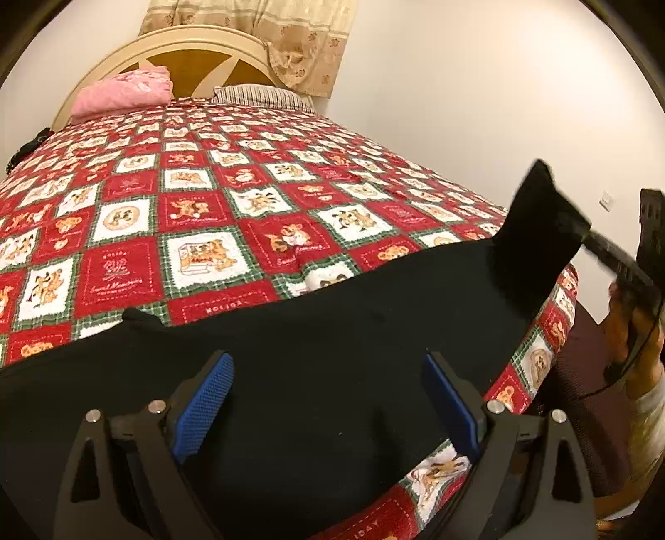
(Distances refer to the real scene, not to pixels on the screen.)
Checking: how far is pixel x=116, y=272 from pixel x=355, y=260?
It comes to 22.5 centimetres.

Checking: how far is pixel x=443, y=246 from pixel x=249, y=351?
It comes to 22.1 centimetres.

Checking: how far is pixel x=244, y=223 from pixel x=274, y=407?
It comes to 20.3 centimetres.

How far away does pixel x=461, y=150 sit from the point where this was shot?
Roughly 118.4 centimetres.

Identify the one closer to the camera: pixel x=116, y=272 or pixel x=274, y=407.
The nearer one is pixel x=274, y=407.

Of pixel x=244, y=223 and pixel x=249, y=351, which lies nearer to the camera?
Pretty sure it's pixel x=249, y=351.

i need the depth for pixel x=443, y=246
It's 25.3 centimetres away.

Please tell me the depth of pixel x=355, y=260 as seen from the camera.
24.3 centimetres from the camera.

